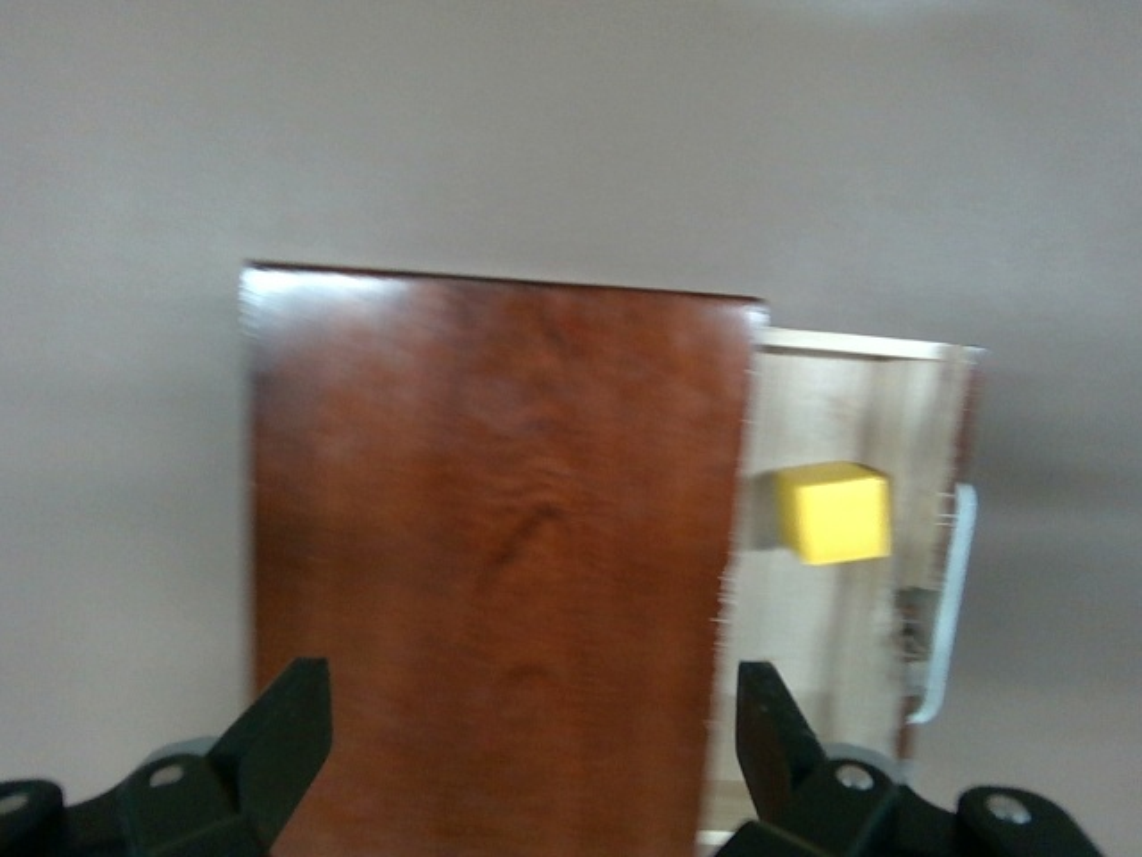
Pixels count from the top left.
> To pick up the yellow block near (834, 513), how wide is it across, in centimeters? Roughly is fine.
6 centimeters
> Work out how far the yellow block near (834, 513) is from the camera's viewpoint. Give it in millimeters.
402 millimeters
